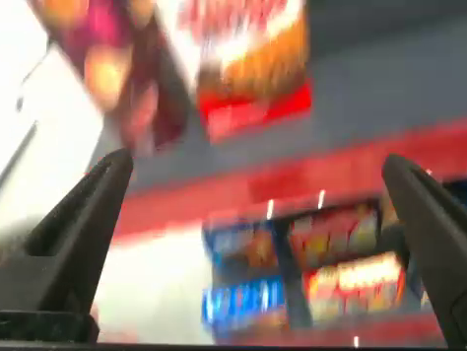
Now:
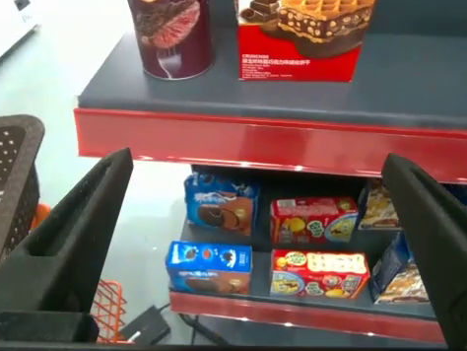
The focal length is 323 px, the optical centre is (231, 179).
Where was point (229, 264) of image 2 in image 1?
[263, 301]
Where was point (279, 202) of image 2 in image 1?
[296, 223]
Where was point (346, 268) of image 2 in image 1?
[379, 276]
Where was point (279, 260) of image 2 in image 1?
[311, 284]
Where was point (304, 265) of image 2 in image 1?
[337, 283]
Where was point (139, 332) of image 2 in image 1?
out of view
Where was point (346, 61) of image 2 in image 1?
[301, 96]
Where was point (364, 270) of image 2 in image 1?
[397, 273]
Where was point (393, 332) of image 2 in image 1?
hidden
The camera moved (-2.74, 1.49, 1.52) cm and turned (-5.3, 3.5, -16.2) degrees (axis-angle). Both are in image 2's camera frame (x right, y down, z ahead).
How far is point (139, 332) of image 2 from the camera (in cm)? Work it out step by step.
Same point in image 1: out of view, so can't triangulate
Depth ≈ 97.0 cm
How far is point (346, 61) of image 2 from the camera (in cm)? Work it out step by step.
Same point in image 1: (301, 96)
Lens distortion: small
Corrected for the turn = (301, 96) rotated by (5.3, -3.5, 16.2) degrees = (307, 86)
Disparity in x = 307 − 346 = -39 px
Pixels from centre = 307 − 231 = 76 px
Depth = (focal length × move right − pixels from centre × move ahead) / disparity = (323 × (-2.74) − 76 × 1.52) / (-39) = (-885.02 − 115.52) / (-39) = -1000.54 / (-39) = 25.7 cm
